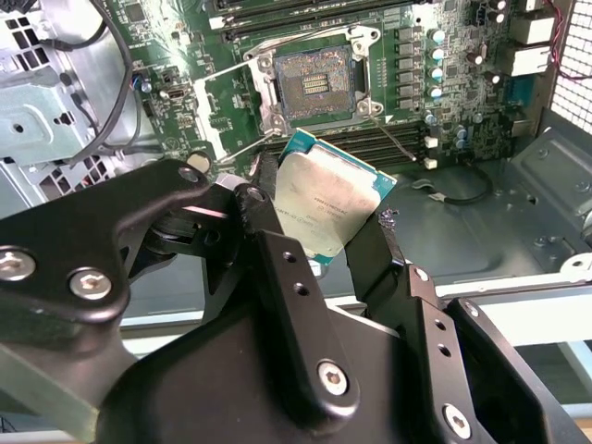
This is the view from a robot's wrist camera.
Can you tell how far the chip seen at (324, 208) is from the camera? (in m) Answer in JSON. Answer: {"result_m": 0.145}
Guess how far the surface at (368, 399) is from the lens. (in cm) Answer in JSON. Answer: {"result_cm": 6.8}
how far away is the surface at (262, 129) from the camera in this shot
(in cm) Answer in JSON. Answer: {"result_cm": 31.3}
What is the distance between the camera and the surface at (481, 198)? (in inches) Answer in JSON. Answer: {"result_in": 11.2}
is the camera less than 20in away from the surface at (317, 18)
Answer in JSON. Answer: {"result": true}
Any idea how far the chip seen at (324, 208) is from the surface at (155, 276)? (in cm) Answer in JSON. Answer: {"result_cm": 18.6}
